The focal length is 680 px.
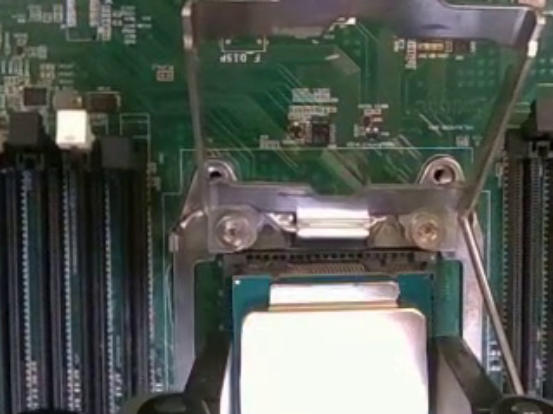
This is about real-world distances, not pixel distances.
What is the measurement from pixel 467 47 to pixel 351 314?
73 mm

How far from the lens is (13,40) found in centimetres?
16.4

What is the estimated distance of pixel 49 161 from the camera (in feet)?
0.507

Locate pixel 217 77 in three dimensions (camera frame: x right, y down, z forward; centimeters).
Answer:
(-1.4, -3.2, 16.5)

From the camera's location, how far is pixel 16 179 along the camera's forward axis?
0.536 ft

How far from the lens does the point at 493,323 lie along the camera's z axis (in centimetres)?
17.2

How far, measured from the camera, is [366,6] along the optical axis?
4.37 inches

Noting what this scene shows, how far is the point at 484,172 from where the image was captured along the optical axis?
0.150 meters

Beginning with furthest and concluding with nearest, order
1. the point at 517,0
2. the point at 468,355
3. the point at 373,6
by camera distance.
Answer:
the point at 517,0
the point at 468,355
the point at 373,6

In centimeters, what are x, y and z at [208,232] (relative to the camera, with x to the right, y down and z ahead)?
(-1.6, 0.6, 16.5)

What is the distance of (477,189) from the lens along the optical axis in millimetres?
162

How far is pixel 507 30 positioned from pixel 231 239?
7.9cm

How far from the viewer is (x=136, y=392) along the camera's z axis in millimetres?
174

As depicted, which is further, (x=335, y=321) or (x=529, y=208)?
(x=529, y=208)

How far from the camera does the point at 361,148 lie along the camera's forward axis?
0.168 meters

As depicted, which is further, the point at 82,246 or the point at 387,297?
the point at 82,246

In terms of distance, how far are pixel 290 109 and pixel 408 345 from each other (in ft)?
0.205

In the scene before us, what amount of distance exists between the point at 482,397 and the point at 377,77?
8.1 centimetres

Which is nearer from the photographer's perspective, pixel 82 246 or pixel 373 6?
pixel 373 6

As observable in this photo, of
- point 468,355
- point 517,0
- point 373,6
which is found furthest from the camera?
point 517,0

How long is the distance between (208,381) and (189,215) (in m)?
0.051

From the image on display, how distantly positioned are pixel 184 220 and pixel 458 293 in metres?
0.070

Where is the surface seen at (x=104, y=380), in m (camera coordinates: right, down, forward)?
(-0.042, 0.043, 0.174)
